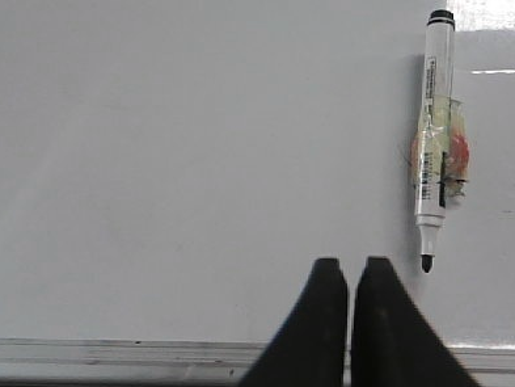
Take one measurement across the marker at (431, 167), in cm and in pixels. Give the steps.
Physical size ~ 14.0 cm
Edges: (426, 272), (439, 11)
Size in the image = sqrt((439 - 426)**2 + (272 - 11)**2) = 261 px
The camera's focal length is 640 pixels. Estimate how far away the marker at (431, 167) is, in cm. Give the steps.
Distance from the camera = focal length * physical size / size in the image = 640 * 14.0 / 261 = 34.3 cm
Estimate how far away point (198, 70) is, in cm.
37.2
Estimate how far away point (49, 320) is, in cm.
32.1
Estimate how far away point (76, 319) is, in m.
0.321
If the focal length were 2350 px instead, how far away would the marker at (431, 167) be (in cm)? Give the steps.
Distance from the camera = focal length * physical size / size in the image = 2350 * 14.0 / 261 = 126.1 cm
